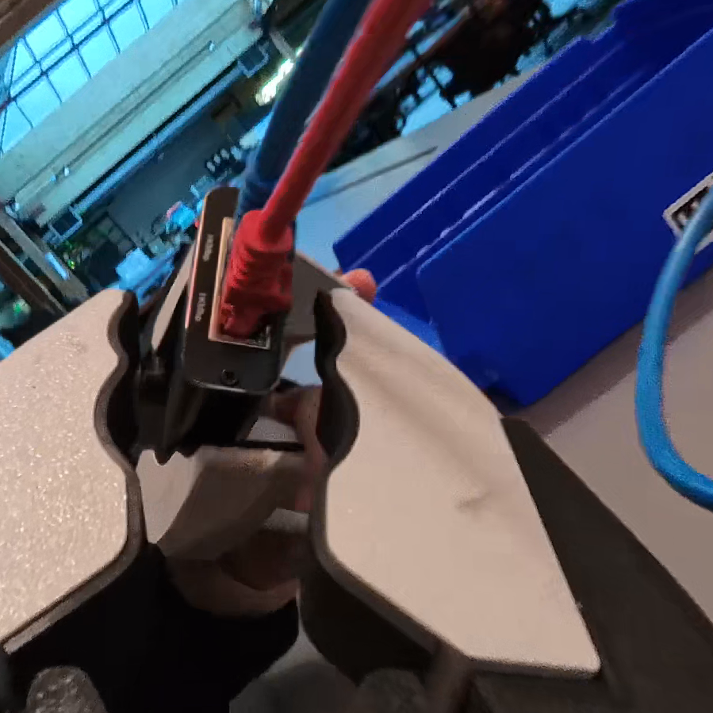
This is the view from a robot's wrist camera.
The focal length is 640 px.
The depth of the red plug at pixel (255, 277) is 11 centimeters.
The distance between the camera and point (346, 342) comes out to 11 centimeters.
The Euclidean distance from the red plug at pixel (255, 277) to the blue bin at pixel (660, 194) measures 30 centimeters.
From the lens, the blue bin at pixel (660, 194) is about 35 centimeters away.
